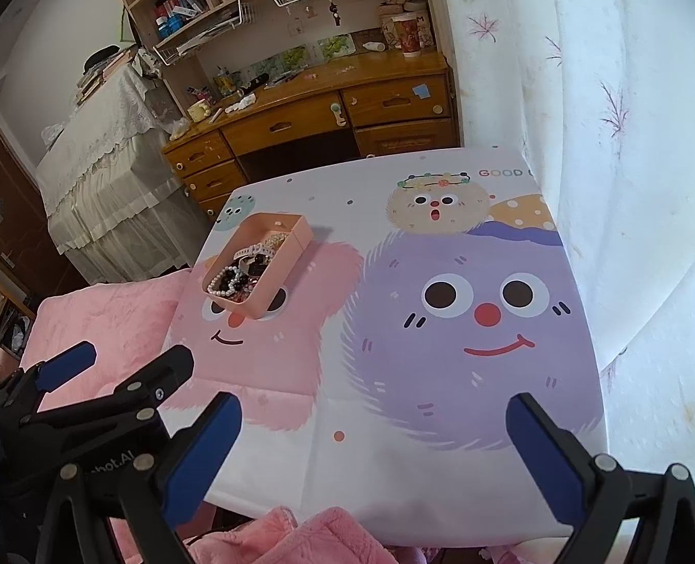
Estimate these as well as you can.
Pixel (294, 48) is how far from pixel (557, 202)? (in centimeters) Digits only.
140.6
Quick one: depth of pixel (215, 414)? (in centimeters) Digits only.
9.0
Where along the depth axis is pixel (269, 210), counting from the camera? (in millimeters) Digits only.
627
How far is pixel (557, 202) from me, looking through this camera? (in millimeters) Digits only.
379
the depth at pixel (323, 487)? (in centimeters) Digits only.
29.2
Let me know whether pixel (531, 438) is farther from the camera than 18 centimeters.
Nope.
